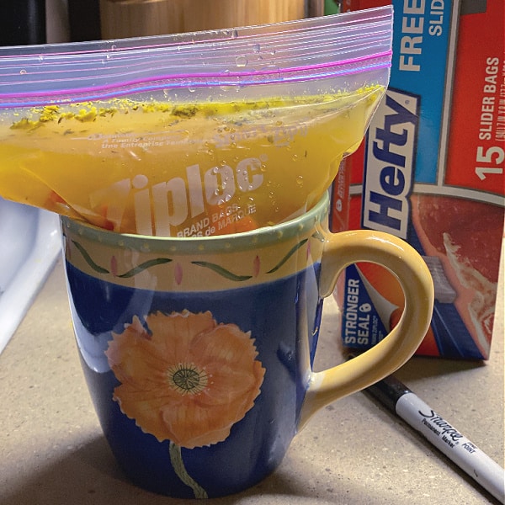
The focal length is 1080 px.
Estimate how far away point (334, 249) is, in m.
0.401
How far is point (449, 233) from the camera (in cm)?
49.9
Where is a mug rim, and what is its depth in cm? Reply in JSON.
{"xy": [204, 241], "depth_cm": 36.8}
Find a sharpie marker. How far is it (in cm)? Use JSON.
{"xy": [440, 434], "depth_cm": 44.6}
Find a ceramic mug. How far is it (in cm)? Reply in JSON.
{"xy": [223, 342], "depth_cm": 38.1}
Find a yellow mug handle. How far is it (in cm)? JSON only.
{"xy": [396, 337], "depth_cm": 40.3}
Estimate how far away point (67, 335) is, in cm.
52.8
